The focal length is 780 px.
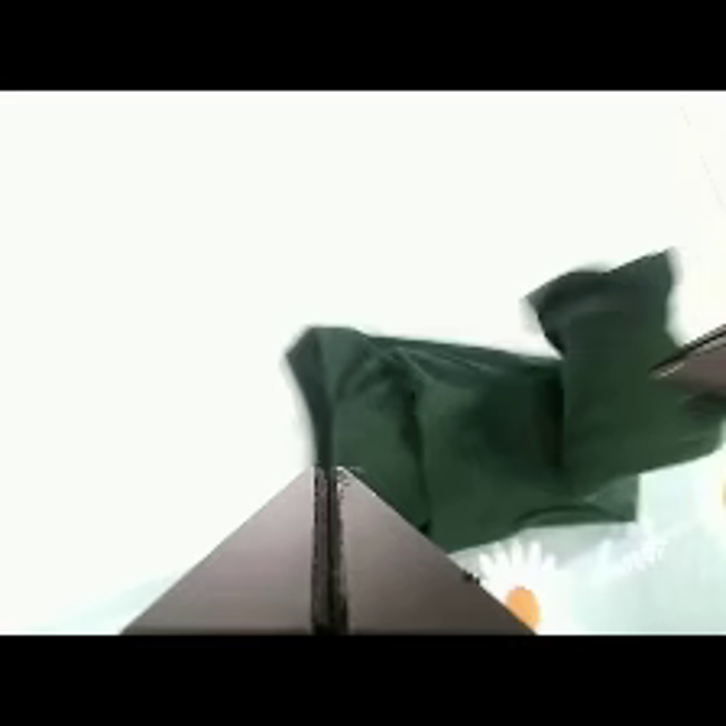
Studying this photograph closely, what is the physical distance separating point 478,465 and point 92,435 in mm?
304

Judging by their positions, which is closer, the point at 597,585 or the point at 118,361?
the point at 118,361

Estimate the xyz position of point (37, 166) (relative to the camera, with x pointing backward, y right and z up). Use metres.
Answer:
(-0.538, -0.208, 0.144)

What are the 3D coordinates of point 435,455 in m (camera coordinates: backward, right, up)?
(-0.625, 0.079, -0.064)

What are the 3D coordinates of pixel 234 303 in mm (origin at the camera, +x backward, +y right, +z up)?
(-588, -78, 55)

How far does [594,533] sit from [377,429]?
0.24m

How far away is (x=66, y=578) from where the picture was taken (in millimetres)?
493

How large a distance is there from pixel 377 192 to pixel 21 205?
0.29 meters

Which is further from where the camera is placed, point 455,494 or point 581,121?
point 581,121

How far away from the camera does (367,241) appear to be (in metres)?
0.66

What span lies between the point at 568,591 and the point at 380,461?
0.695ft

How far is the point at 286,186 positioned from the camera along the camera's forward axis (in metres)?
0.63

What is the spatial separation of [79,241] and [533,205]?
0.43 m

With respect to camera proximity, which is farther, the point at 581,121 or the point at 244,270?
the point at 581,121

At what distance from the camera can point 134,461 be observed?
1.734 feet

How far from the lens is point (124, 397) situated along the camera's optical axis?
0.54 metres

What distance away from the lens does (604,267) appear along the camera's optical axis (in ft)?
2.58

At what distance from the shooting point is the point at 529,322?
0.72 meters

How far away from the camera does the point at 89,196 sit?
1.814 ft

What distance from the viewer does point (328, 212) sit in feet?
2.12

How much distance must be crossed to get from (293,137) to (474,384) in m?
0.25
